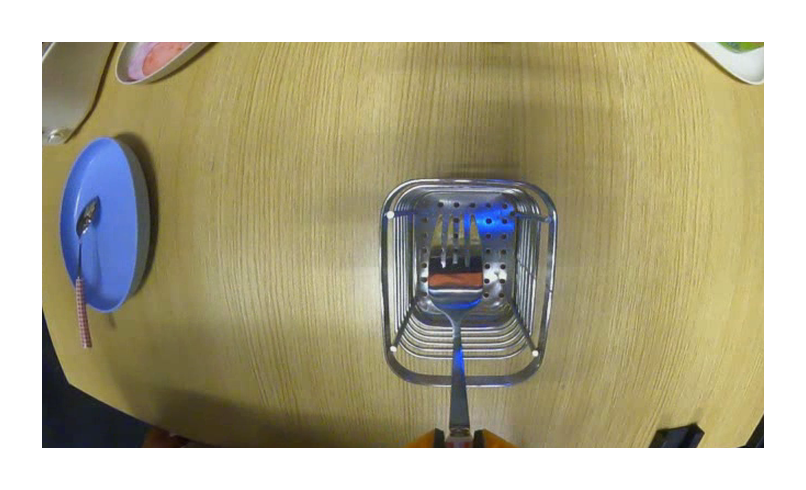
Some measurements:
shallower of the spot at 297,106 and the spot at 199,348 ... spot at 297,106
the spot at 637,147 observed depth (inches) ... 8.3
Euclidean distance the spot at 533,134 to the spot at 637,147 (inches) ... 3.1
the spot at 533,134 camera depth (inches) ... 8.9
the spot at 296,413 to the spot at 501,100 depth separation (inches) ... 2.9
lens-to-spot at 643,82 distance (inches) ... 7.9
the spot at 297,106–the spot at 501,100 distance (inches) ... 6.0
